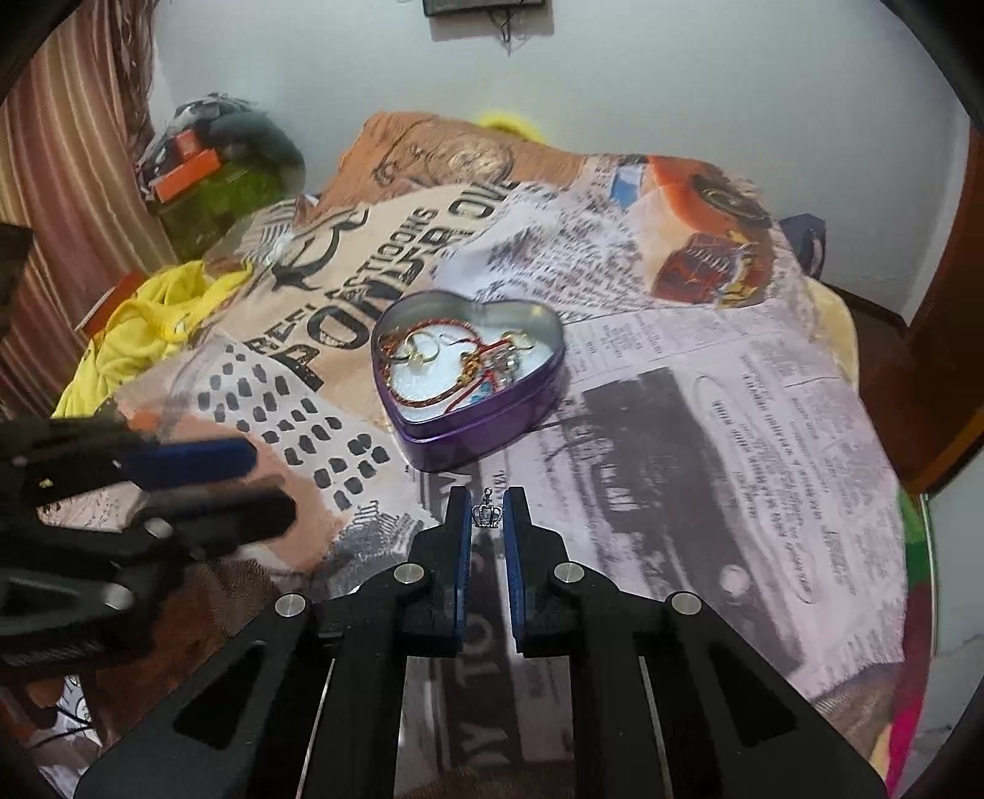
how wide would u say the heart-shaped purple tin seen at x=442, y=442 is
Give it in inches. approx. 3.5 inches
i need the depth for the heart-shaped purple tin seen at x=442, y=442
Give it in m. approx. 0.160 meters
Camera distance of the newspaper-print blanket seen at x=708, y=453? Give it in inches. approx. 6.1 inches
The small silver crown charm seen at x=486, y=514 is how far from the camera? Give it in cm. approx. 15.2 centimeters
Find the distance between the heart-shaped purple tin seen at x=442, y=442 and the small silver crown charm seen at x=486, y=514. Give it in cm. approx. 3.6 centimeters
